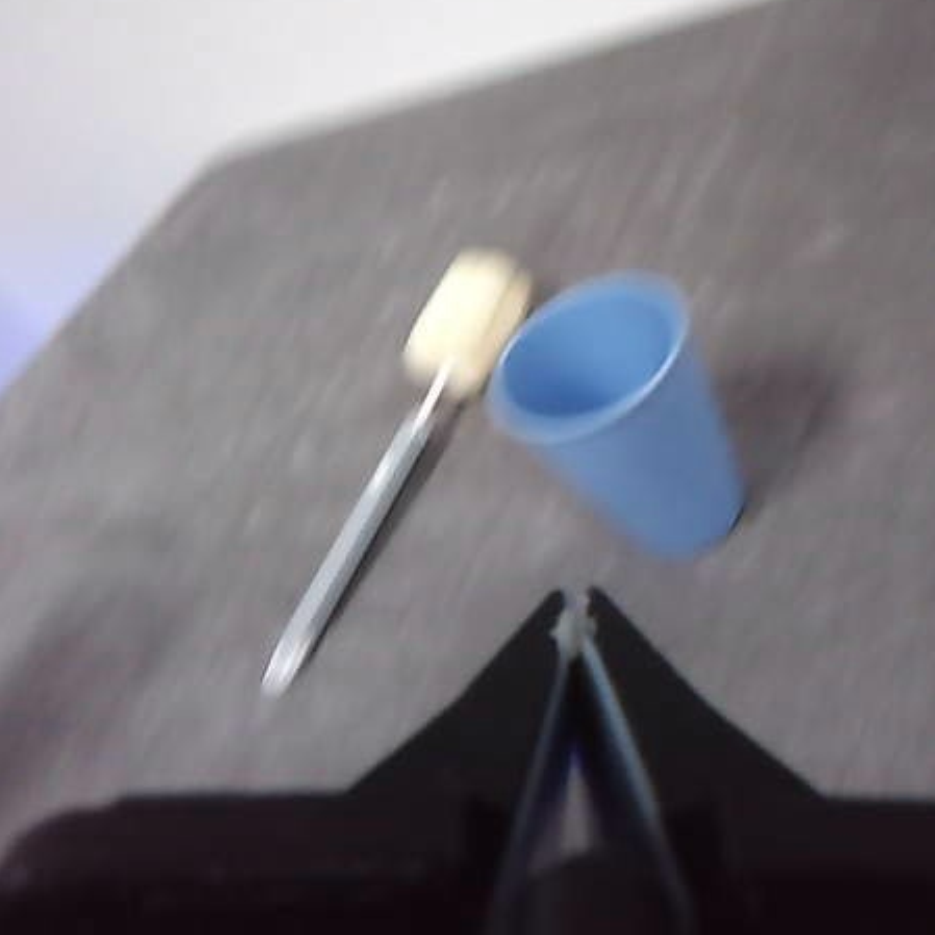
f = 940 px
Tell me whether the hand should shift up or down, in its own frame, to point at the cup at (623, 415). Down
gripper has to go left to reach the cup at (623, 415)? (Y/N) N
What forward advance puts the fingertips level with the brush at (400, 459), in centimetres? 36.2 cm
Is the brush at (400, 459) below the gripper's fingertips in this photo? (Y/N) N
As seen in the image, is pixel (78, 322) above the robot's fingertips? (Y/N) Y
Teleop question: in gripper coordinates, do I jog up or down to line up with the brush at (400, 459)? Down
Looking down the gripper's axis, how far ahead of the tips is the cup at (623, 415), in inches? 7.5 in
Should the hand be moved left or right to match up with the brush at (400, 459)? Left
